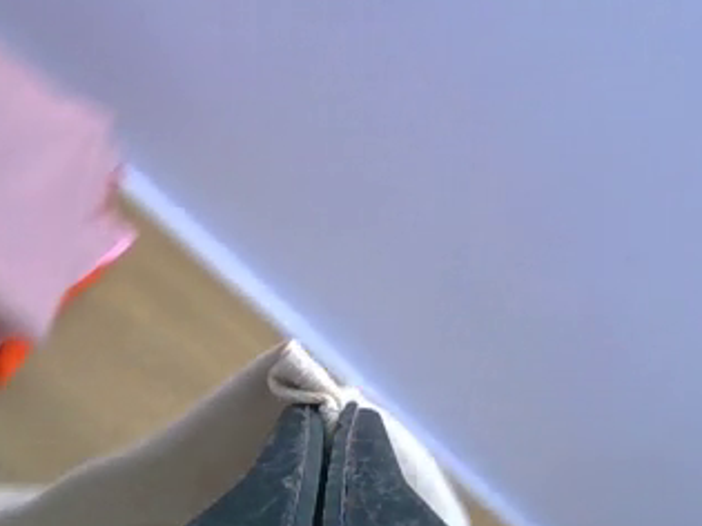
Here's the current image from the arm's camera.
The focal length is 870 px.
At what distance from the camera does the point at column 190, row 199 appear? 83.9 cm
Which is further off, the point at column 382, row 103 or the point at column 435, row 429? The point at column 435, row 429
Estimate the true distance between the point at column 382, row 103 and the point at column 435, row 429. 40.0 cm
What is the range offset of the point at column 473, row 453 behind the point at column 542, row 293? 15.6 cm
